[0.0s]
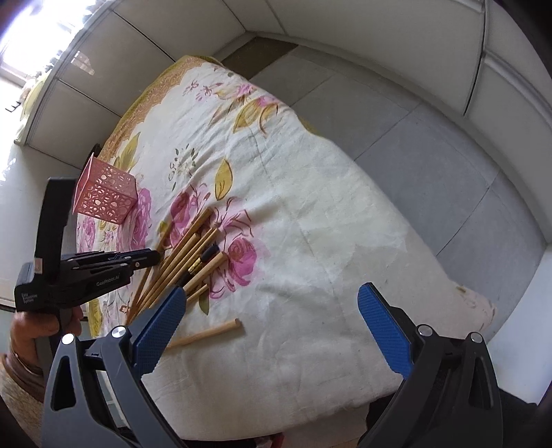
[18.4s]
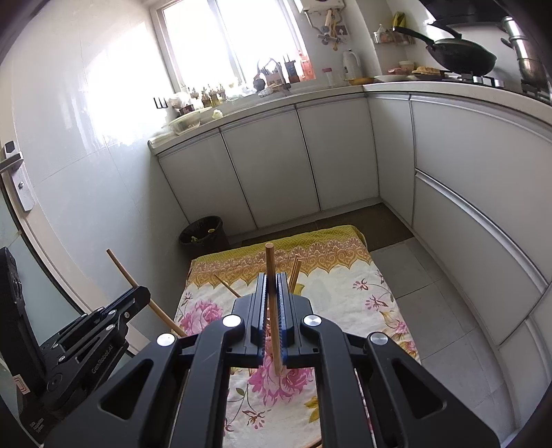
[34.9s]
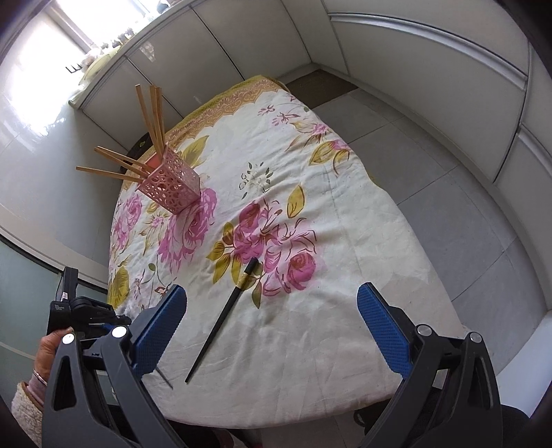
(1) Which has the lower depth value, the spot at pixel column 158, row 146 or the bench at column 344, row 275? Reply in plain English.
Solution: The bench at column 344, row 275, by the look of it.
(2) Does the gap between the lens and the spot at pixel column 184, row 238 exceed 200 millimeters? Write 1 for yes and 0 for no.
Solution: 1
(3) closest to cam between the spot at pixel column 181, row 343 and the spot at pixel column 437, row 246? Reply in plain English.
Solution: The spot at pixel column 181, row 343 is in front.
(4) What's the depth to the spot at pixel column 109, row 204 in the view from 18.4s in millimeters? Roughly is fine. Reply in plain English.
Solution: 637 millimeters or so.
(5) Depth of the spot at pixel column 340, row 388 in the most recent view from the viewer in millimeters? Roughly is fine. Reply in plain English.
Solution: About 146 millimeters from the camera.
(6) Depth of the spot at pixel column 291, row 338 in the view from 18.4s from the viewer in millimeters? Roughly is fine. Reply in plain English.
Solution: Looks like 70 millimeters.
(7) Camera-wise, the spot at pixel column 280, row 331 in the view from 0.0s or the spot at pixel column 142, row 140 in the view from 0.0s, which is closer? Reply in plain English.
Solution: Going with the spot at pixel column 280, row 331 in the view from 0.0s.
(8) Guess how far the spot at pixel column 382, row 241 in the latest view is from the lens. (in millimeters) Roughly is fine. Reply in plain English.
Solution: Approximately 192 millimeters.
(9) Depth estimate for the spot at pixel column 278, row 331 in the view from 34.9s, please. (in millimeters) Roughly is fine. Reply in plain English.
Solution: Somewhere near 201 millimeters.
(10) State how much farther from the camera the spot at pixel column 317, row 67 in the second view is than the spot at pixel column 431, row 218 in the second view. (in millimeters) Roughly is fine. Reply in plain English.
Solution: 514 millimeters.
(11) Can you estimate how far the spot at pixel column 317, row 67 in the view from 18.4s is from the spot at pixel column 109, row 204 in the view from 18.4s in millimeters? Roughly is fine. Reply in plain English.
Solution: They're about 1575 millimeters apart.
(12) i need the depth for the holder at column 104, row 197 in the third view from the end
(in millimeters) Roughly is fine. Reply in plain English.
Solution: 250 millimeters.
